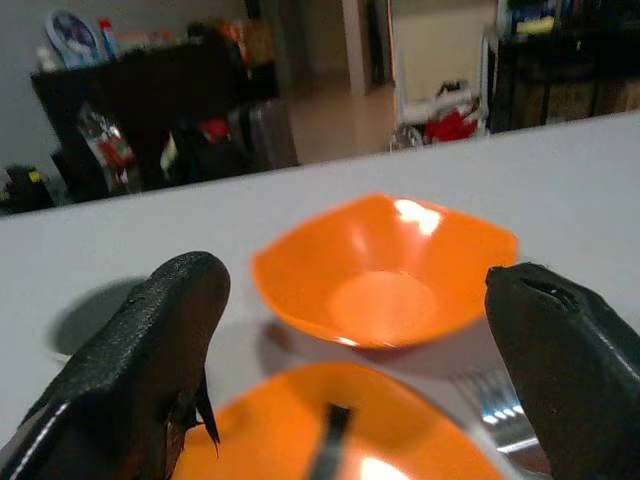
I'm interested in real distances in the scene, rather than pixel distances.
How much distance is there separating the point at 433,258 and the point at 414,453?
0.18 m

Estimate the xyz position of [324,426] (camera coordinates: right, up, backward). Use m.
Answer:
(0.001, -0.117, -0.254)

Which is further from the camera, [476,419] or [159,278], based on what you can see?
[476,419]

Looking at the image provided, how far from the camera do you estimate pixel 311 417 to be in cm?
26.0

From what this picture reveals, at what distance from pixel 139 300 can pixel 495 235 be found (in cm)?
31.0

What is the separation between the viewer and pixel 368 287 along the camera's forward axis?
0.36m

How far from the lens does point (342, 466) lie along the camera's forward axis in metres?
0.23

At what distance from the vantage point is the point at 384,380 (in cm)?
27.0

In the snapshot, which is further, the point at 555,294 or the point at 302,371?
the point at 302,371

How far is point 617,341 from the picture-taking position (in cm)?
6.5

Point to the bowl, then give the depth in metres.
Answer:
(384, 275), 0.378 metres

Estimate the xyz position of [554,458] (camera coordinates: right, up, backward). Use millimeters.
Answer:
(44, -41, -76)

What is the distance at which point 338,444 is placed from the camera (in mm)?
244

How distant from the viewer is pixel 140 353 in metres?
0.06

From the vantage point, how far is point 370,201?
39.8 centimetres

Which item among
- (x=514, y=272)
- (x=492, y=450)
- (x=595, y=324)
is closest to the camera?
(x=595, y=324)

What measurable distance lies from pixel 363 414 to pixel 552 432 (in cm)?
19.6

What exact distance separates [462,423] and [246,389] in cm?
14.8
